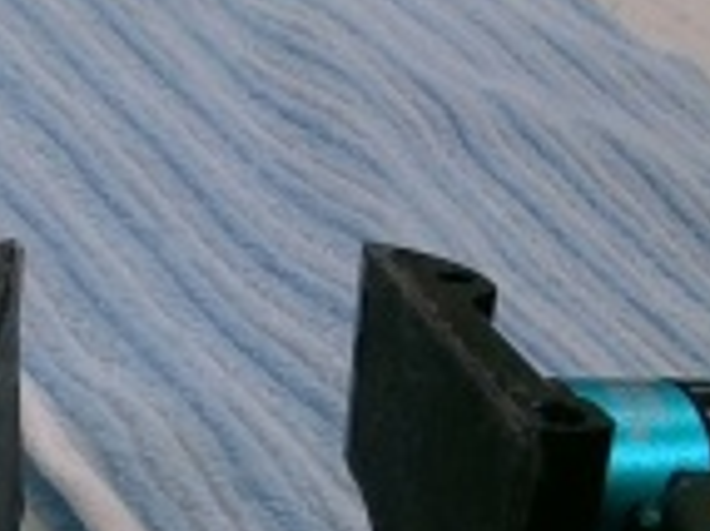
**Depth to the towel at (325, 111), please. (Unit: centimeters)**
24.6 centimeters

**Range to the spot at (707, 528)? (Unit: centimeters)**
7.4 centimeters

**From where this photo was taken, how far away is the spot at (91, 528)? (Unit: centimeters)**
13.6 centimeters

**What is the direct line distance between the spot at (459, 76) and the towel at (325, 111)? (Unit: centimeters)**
5.0 centimeters

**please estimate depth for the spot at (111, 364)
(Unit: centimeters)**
16.6 centimeters

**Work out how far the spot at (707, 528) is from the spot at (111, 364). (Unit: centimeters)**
11.0 centimeters

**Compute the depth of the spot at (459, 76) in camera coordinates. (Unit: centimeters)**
28.3 centimeters

